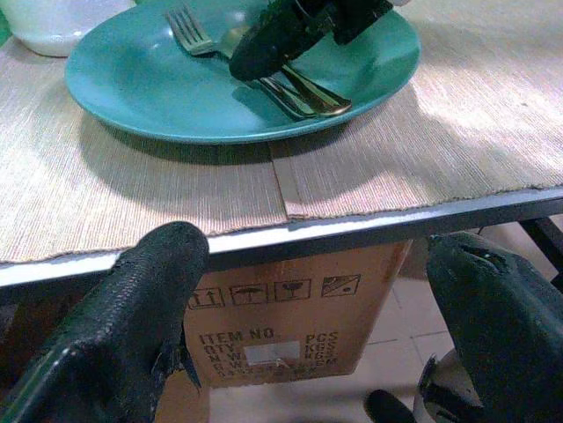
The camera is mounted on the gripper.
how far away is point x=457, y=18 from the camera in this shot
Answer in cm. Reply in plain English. Along the camera's viewing axis, point x=457, y=18 is 33.1 centimetres out.
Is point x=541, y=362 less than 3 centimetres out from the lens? no
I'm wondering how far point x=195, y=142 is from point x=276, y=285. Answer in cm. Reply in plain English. From point x=276, y=285 to point x=195, y=142 it is 31.4 centimetres.
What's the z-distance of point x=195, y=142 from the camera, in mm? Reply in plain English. Point x=195, y=142 sits 173 millimetres from the camera.
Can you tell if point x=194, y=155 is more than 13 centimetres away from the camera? yes
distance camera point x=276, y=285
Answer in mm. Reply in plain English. The camera is separated from point x=276, y=285 by 459 millimetres.
